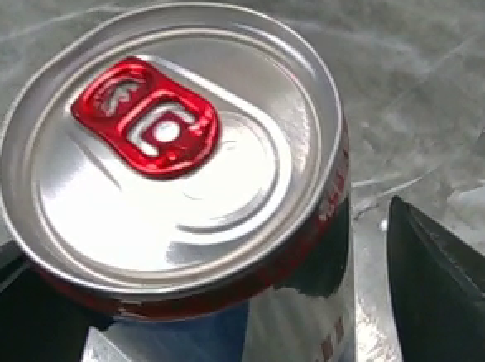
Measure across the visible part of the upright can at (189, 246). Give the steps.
Actual span ≈ 5.1 cm
Opposite edges: (104, 334), (338, 95)
Span in the image = √((338 - 104)² + (334 - 95)²) = 334 px
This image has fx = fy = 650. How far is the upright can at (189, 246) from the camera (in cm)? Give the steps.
Distance = focal length × actual span / span in the image = 650 × 5.1 / 334 = 9.9 cm
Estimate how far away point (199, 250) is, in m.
0.086
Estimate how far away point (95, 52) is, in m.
0.106
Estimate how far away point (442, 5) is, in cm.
27.7
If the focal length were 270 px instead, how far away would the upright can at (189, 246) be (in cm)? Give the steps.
Distance = focal length × actual span / span in the image = 270 × 5.1 / 334 = 4.1 cm
